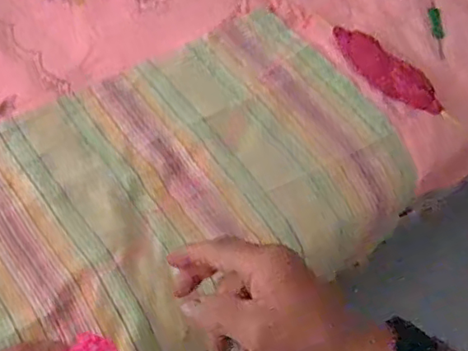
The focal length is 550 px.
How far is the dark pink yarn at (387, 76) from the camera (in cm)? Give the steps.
Edges: (332, 34), (443, 111)
Real span ≈ 17.6 cm
Span in the image = √((443 − 332)² + (111 − 34)²) = 135 px
Distance from the camera = focal length × real span / span in the image = 550 × 17.6 / 135 = 71.7 cm
